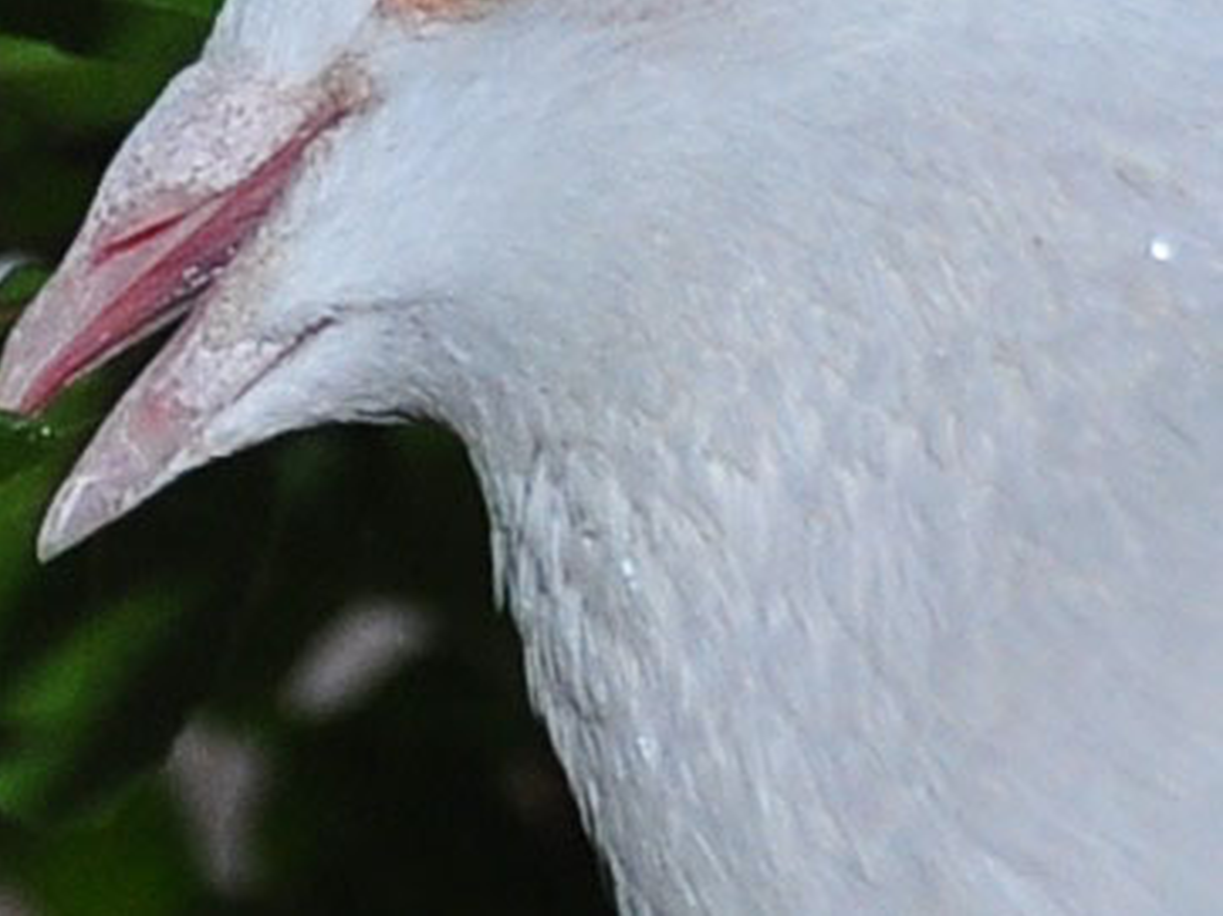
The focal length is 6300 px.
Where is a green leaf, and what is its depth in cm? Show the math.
Position in the image: (79, 613)
Edge pixels: (55, 410), (92, 809)
Span in pixels = √((92 - 55)² + (809 - 410)²) = 401 px
Real span ≈ 2.5 cm
Distance from the camera = focal length × real span / span in pixels = 6300 × 2.5 / 401 = 39.3 cm
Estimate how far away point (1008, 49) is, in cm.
33.9
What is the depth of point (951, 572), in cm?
33.8
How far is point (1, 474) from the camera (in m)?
0.379
